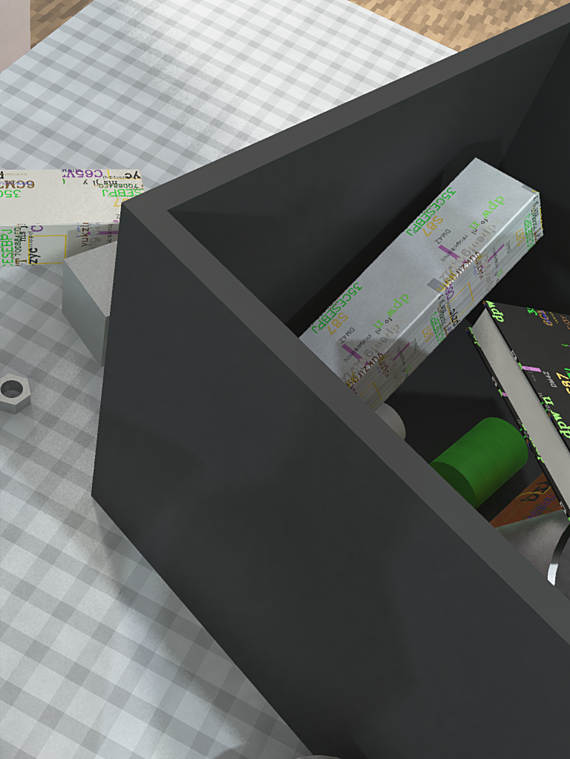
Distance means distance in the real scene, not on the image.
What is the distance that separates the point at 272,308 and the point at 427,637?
0.660ft

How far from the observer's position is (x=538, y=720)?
28.8 cm

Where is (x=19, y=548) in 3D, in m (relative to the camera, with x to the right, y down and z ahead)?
(-0.138, 0.088, 0.469)

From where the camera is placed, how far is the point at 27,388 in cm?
51.4

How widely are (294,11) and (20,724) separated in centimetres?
65.0

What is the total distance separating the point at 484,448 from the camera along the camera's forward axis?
0.524m

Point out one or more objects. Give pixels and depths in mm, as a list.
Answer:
- cylinder (482, 459): 519 mm

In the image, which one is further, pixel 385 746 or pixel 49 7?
pixel 49 7

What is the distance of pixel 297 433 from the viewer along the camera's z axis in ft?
1.020

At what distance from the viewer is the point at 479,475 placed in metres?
0.514

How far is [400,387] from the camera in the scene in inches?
23.03

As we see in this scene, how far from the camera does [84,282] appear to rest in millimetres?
519

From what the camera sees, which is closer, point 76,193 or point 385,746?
point 385,746

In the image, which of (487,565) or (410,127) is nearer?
(487,565)

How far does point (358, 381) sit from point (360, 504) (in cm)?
13.9

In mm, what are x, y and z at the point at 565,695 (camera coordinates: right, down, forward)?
(84, 95, 271)

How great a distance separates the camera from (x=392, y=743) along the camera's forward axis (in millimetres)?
371

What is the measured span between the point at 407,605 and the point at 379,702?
0.235ft
